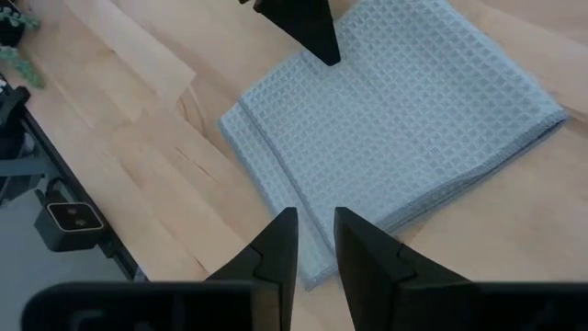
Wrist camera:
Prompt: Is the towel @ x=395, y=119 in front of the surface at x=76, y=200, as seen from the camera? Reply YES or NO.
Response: YES

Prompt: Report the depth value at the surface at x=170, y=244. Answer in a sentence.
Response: The surface at x=170, y=244 appears at a camera distance of 29.9 cm.

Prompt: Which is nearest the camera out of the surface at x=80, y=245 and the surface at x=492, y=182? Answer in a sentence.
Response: In the comparison between the surface at x=80, y=245 and the surface at x=492, y=182, the closer to the camera is the surface at x=492, y=182.

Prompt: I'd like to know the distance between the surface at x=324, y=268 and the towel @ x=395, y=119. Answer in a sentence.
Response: As the crow flies, the surface at x=324, y=268 to the towel @ x=395, y=119 is 13.2 cm.

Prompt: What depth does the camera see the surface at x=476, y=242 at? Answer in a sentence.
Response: The camera's distance to the surface at x=476, y=242 comes out to 20.7 cm.

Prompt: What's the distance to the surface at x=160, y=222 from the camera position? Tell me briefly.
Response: The depth of the surface at x=160, y=222 is 30.8 cm.

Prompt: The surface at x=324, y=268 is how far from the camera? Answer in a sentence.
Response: In this image, the depth of the surface at x=324, y=268 is roughly 23.9 cm.

